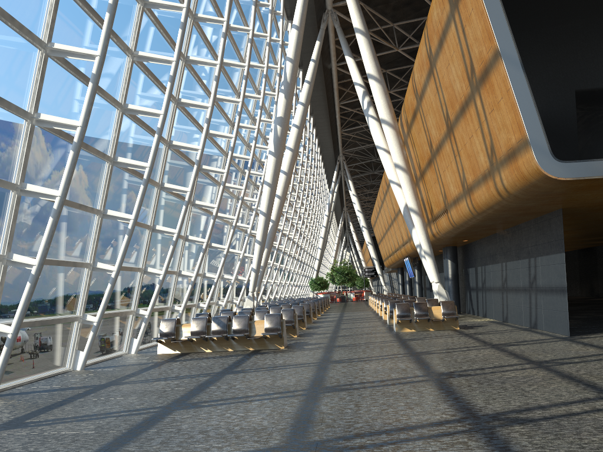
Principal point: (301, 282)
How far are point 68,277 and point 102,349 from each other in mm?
2676

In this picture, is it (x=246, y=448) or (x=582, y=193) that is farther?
(x=582, y=193)

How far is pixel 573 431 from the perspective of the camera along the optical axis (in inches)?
186

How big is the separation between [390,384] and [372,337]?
23.2 feet

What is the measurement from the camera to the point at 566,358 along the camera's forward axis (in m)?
8.96

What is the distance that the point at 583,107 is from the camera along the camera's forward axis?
52.6ft

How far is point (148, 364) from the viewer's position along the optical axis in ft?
36.8

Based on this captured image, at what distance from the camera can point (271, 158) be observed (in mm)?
19602

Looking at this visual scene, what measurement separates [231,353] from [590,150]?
13.0 metres

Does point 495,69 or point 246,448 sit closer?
point 246,448

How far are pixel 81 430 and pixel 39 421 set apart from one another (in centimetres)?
92

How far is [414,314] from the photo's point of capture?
15896mm

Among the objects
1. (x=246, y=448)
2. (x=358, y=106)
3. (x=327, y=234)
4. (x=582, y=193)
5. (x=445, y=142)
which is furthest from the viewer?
(x=327, y=234)

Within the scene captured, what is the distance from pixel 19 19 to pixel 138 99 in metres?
4.08

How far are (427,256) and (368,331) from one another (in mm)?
5114

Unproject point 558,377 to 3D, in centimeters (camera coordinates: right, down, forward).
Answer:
(362, 134, 732)

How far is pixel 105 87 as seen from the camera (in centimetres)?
1011

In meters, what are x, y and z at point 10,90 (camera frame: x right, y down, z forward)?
(-4.26, -2.80, 7.60)

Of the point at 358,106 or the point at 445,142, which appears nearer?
the point at 445,142

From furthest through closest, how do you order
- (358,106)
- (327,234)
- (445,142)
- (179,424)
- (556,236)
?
(327,234) > (358,106) > (445,142) > (556,236) > (179,424)

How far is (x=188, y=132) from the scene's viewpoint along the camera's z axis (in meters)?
14.9

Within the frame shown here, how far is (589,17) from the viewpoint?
1408 centimetres

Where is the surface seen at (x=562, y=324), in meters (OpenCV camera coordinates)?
(6.32, 1.02, 12.56)
